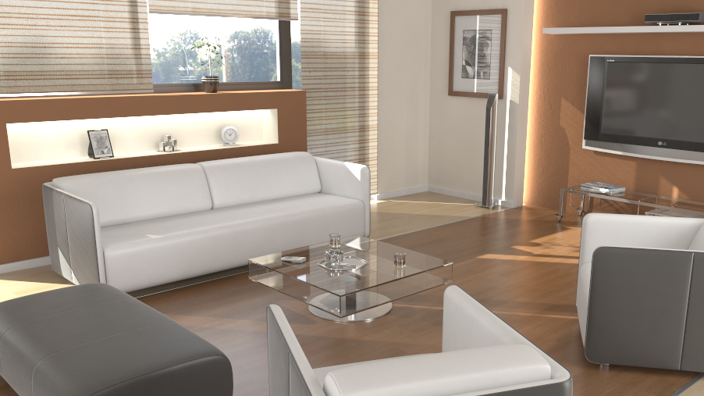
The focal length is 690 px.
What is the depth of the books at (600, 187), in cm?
644.1
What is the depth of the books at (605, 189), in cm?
644.7
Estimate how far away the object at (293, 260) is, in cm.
426.5
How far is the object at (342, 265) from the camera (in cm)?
415.0
